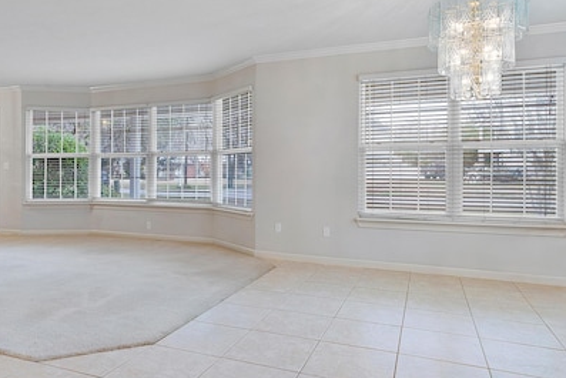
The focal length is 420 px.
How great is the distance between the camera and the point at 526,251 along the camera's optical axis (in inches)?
171

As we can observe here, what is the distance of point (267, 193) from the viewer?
16.8 feet

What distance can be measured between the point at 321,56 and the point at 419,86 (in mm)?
1103

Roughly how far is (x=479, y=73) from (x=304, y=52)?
2456 mm

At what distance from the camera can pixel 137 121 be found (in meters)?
6.37

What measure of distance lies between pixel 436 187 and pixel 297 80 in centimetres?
192

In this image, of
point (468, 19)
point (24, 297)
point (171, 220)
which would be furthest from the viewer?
point (171, 220)

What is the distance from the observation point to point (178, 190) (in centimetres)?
623

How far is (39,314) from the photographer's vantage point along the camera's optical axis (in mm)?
2923

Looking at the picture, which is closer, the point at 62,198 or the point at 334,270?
the point at 334,270

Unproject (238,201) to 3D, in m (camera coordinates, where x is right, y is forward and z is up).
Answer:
(-0.61, 5.63, -0.17)

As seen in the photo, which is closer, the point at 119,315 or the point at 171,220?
the point at 119,315

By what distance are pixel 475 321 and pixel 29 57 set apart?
5.34 meters

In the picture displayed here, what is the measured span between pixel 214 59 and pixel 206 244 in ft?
8.31

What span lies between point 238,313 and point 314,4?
2551 millimetres

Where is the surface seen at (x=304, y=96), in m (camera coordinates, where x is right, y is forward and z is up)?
(0.23, 4.93, 1.07)

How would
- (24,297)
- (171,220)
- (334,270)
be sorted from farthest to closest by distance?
(171,220)
(334,270)
(24,297)

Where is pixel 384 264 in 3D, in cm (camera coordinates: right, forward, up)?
(106, 471, -81)

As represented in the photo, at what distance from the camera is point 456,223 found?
14.7 ft

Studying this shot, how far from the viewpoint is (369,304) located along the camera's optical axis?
3514 millimetres

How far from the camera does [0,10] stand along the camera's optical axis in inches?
132

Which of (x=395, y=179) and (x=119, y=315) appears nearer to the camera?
(x=119, y=315)

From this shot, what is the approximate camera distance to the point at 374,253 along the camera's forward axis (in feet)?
15.6
